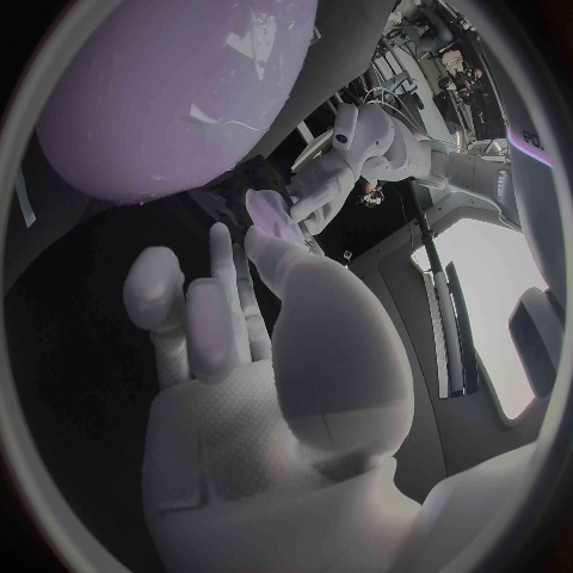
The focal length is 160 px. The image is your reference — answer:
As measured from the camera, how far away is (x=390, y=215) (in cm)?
227.7

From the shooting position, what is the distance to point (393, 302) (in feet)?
5.50

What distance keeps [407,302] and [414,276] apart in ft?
1.17

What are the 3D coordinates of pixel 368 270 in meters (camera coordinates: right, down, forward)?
(1.363, -0.194, 2.317)

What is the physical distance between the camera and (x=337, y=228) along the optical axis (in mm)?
2559

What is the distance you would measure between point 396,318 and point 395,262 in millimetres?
835

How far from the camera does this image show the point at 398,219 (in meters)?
2.27

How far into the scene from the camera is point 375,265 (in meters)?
2.27

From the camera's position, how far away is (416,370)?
3.518 ft

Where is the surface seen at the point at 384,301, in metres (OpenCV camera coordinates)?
(1.293, 0.157, 1.771)

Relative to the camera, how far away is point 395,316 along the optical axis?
5.059ft

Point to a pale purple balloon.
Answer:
[166, 97]

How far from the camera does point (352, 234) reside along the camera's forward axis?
100.80 inches
